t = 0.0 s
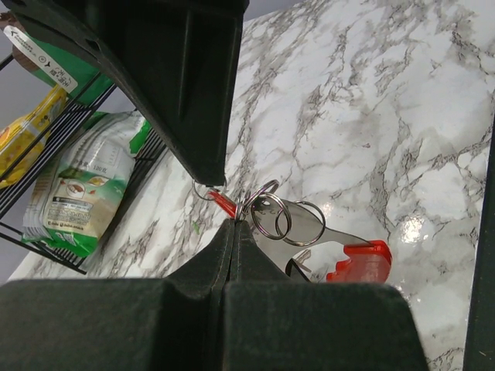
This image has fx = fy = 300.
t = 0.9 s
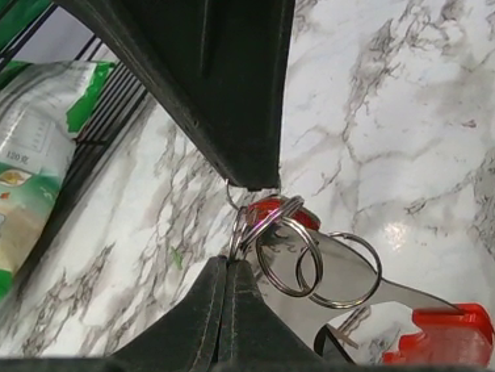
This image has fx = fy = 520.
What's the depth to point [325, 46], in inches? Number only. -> 18.5
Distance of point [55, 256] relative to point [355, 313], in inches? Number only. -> 12.3
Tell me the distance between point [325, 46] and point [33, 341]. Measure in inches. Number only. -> 14.2
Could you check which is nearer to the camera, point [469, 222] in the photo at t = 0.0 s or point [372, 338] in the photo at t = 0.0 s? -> point [372, 338] in the photo at t = 0.0 s
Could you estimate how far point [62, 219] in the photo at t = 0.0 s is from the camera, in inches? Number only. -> 16.6
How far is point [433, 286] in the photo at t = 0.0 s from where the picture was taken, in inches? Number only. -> 8.8
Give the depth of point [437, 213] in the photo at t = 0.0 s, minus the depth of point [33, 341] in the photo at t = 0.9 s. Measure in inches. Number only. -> -6.8
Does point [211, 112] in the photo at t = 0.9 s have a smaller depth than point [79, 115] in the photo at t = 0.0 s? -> yes
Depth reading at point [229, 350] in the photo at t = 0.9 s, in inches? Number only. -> 3.2
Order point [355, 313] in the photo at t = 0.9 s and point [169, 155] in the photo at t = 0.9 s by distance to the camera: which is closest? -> point [355, 313] in the photo at t = 0.9 s
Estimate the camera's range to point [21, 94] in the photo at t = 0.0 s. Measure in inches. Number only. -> 22.0
